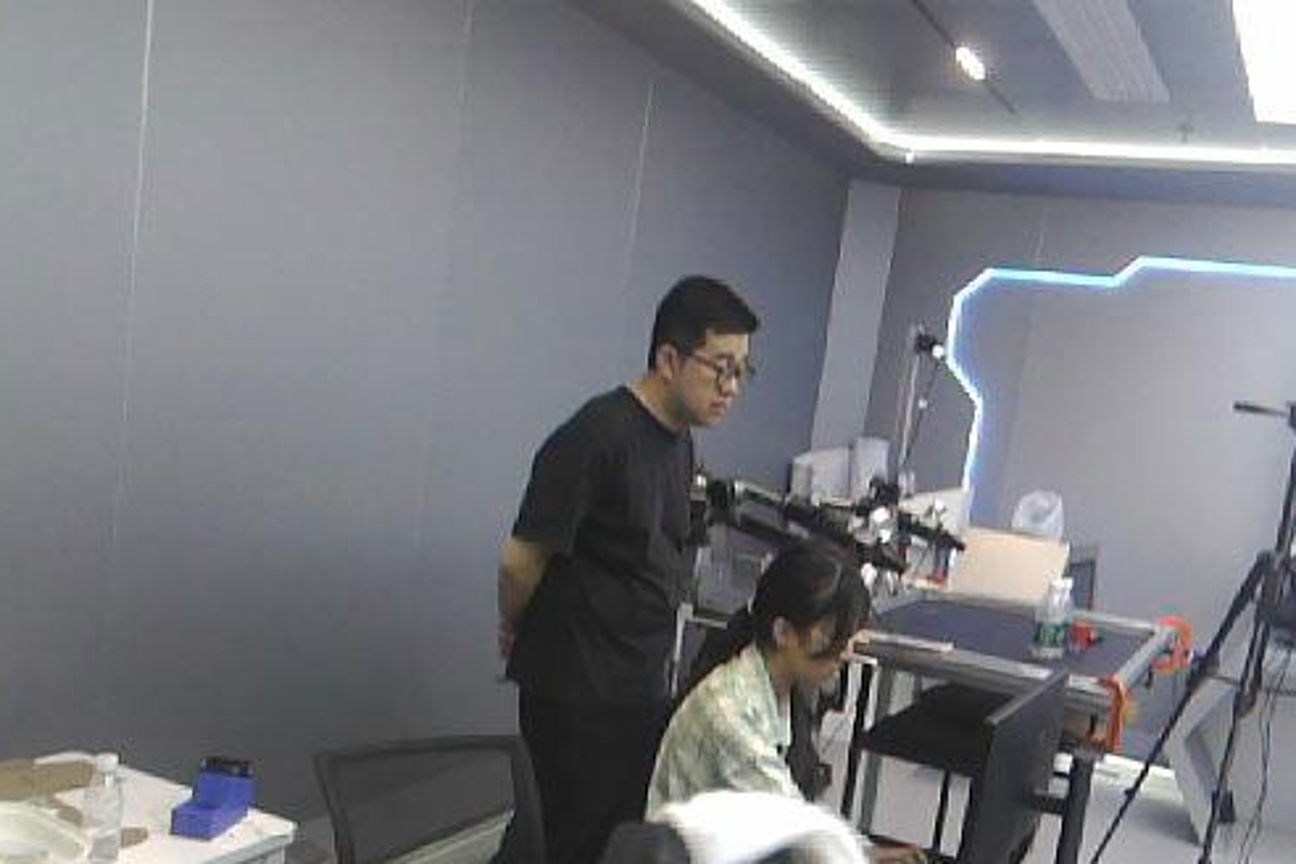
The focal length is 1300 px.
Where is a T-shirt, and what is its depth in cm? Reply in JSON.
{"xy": [607, 501], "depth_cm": 221.1}
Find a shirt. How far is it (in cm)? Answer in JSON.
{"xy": [728, 736], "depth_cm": 196.6}
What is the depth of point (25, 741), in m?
2.631
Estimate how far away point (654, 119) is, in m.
4.072
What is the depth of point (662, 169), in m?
4.167
